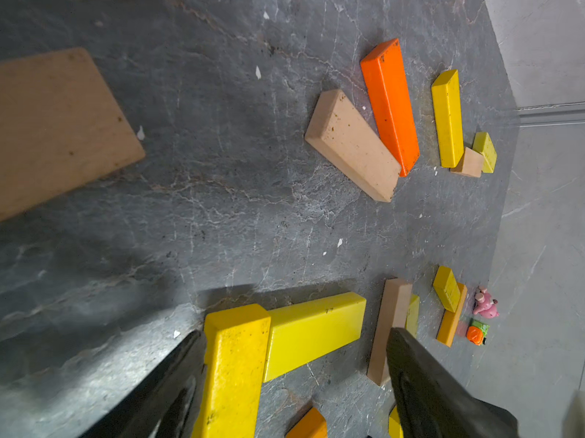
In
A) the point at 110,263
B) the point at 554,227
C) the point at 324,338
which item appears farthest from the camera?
the point at 554,227

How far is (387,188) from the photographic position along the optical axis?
0.177 metres

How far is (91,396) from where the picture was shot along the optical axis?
9.3cm

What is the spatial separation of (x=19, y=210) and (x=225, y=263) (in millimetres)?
70

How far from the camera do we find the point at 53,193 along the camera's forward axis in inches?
2.59

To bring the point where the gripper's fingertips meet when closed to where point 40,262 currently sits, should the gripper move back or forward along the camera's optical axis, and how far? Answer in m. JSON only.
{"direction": "back", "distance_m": 0.020}

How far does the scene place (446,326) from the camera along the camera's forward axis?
369 mm

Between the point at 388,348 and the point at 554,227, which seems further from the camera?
the point at 554,227

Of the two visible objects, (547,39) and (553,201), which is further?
(553,201)

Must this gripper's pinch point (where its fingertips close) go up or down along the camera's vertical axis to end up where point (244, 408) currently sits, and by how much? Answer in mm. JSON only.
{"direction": "down", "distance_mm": 38}

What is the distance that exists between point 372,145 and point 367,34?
70 mm

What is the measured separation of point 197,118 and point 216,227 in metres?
0.044

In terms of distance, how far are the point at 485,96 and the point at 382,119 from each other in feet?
0.986

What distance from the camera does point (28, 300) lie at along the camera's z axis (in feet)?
0.253

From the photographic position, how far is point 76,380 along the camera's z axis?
0.292ft

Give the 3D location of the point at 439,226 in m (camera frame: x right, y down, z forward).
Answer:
(0.184, 0.008, 0.304)

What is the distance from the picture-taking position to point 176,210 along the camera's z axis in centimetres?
10.0

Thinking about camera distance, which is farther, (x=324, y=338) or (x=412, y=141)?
(x=412, y=141)

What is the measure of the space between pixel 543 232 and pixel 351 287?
0.668 m

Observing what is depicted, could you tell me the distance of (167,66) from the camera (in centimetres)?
8.9

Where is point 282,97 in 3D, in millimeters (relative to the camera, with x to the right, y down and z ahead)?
(-5, -58, 123)

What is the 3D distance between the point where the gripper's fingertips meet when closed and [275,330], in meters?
0.032

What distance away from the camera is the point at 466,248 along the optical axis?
40.6 cm

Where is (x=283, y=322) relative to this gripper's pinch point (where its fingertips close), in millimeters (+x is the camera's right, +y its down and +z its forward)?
(-7, 4, 34)

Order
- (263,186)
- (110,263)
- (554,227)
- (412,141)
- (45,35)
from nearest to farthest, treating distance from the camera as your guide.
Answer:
(45,35) < (110,263) < (263,186) < (412,141) < (554,227)

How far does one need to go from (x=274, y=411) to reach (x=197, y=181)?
0.143 m

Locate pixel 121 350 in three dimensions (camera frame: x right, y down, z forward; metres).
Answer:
(-0.065, 0.047, 0.096)
